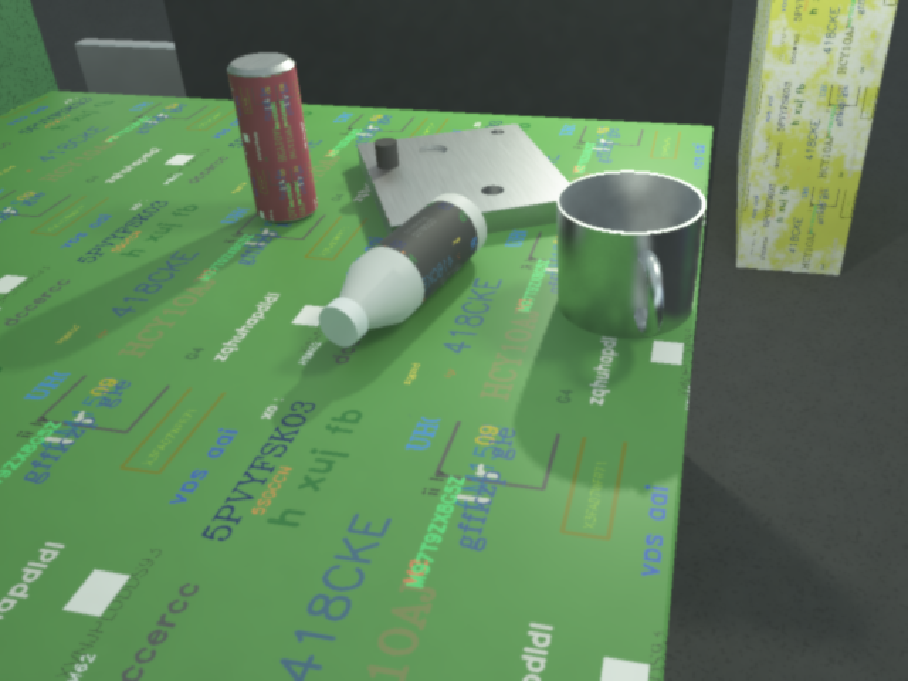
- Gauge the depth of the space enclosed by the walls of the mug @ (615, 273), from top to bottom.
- 7.5 cm
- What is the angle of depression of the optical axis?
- 34°
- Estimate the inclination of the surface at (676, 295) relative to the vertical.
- 1°
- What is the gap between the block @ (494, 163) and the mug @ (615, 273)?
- 8.9 cm
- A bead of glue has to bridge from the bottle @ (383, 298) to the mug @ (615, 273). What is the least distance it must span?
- 7.1 cm
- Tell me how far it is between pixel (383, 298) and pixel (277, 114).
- 22.2 cm
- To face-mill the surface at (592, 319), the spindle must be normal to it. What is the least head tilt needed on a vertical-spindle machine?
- 88°
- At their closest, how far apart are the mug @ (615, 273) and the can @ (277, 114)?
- 24.9 cm
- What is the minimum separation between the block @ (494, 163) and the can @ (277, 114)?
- 5.0 cm
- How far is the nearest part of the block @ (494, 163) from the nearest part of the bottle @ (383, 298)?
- 1.0 cm
